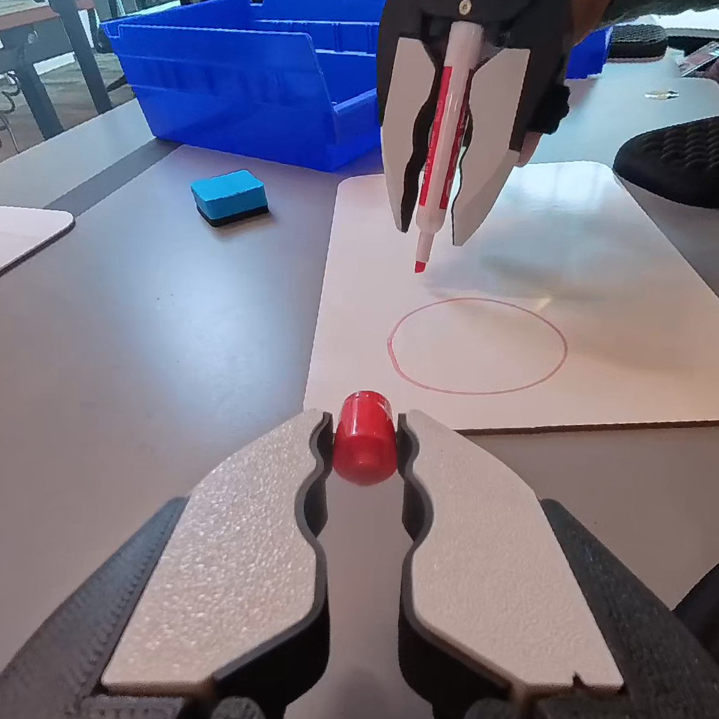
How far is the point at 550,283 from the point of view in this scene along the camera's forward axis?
0.319 metres

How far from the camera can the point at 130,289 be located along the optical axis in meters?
0.356

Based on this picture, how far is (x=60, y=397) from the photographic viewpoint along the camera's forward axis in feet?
0.875

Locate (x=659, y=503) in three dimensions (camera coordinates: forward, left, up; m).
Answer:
(0.186, -0.118, -0.058)

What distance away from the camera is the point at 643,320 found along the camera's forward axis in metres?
0.280

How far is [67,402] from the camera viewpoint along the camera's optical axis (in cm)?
26.4

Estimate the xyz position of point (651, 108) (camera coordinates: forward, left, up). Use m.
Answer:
(0.582, -0.312, 0.256)

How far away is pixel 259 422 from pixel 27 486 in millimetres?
107

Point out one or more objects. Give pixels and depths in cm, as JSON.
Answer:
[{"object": "white whiteboard", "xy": [606, 269], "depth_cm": 32.5}, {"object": "blue eraser", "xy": [229, 197], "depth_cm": 42.0}, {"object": "blue bin", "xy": [250, 71], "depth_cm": 48.9}, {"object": "red marker cap", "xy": [364, 444], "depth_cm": 12.7}, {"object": "red-and-white marker", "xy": [441, 148], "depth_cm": 29.1}, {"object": "red circle", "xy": [477, 345], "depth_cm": 27.3}]

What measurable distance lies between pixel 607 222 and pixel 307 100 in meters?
0.268

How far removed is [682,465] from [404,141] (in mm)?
222

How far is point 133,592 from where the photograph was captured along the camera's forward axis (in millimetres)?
70

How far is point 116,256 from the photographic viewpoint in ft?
1.300

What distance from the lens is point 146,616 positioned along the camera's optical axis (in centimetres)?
6.6

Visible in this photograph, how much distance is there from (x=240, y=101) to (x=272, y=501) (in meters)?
0.510
